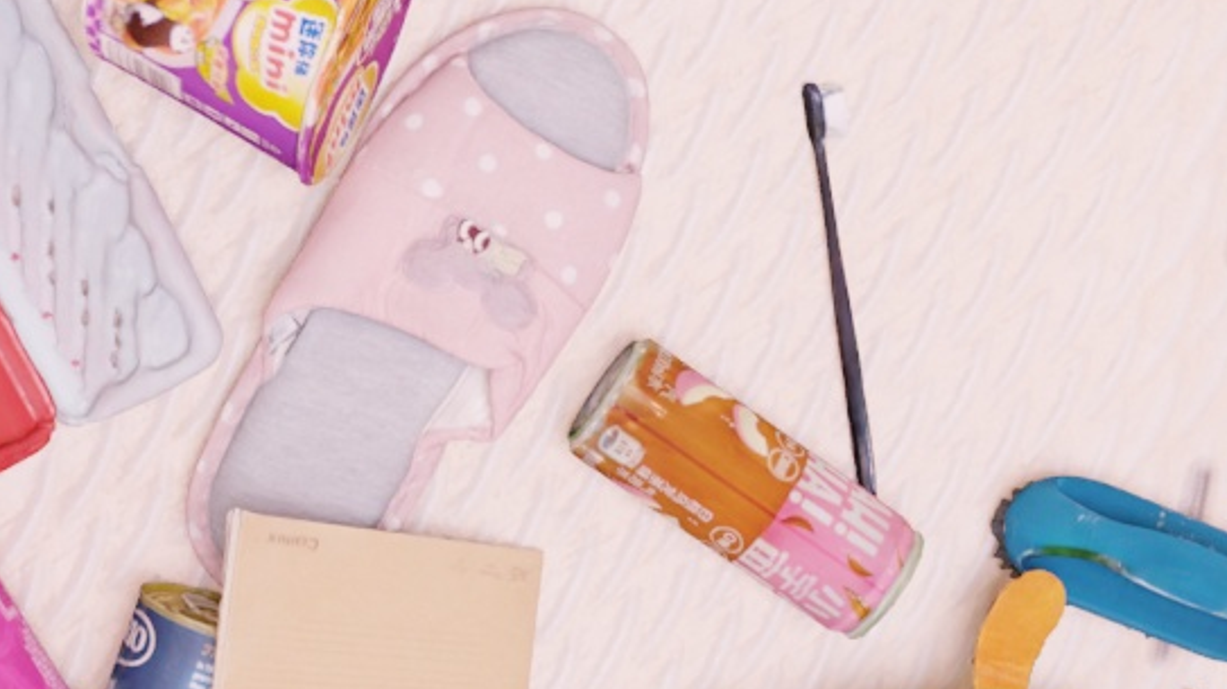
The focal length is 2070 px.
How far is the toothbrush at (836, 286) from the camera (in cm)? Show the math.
Edges: (810, 83), (865, 491)
Real size across the line of sight ≈ 17.4 cm
Size in pixels = sqrt((865 - 810)^2 + (491 - 83)^2) = 412 px
Depth = focal length * real size / size in pixels = 2070 * 17.4 / 412 = 87.4 cm
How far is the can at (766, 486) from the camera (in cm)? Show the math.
Edges: (595, 383), (901, 592)
Real size across the line of sight ≈ 15.3 cm
Size in pixels = sqrt((901 - 595)^2 + (592 - 383)^2) = 371 px
Depth = focal length * real size / size in pixels = 2070 * 15.3 / 371 = 85.4 cm
